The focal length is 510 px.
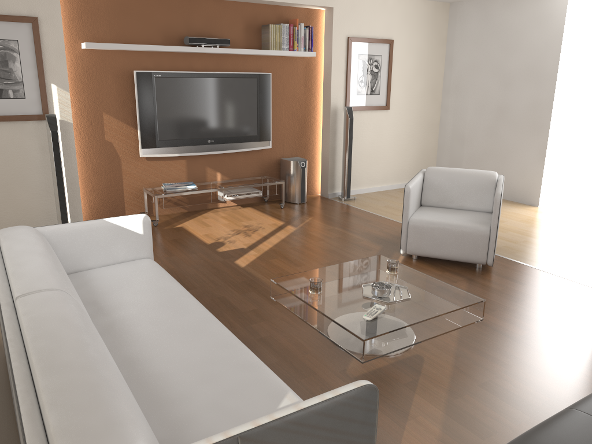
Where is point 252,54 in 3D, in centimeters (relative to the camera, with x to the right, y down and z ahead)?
(-49, -187, 570)

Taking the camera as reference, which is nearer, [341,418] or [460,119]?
[341,418]

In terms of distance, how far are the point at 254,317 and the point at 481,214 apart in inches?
90.9

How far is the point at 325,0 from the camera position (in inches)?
235

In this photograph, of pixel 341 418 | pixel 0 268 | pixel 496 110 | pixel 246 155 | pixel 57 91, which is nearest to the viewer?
pixel 341 418

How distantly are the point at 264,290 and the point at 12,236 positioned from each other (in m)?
1.72

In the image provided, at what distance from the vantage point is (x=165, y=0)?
5.26 m

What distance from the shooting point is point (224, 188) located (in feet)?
18.5

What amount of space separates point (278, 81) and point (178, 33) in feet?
4.34

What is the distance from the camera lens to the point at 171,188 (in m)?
5.43

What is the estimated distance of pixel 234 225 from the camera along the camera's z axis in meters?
5.39

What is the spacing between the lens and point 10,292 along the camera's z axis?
2.14 metres

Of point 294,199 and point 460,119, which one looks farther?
point 460,119

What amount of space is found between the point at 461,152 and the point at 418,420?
5.49 meters

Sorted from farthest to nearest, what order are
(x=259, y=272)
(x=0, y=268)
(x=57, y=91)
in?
(x=57, y=91) > (x=259, y=272) > (x=0, y=268)

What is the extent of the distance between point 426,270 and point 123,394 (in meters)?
3.20

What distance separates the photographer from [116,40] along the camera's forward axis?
5101 mm

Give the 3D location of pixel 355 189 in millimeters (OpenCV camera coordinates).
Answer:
(797, -439, 6897)

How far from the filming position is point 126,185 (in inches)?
216

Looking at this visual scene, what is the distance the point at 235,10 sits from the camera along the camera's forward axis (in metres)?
5.68

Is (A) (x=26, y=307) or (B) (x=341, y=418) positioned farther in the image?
(A) (x=26, y=307)

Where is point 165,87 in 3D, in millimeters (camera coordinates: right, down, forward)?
(-1372, -1415, 5373)

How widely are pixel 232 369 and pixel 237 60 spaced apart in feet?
14.8
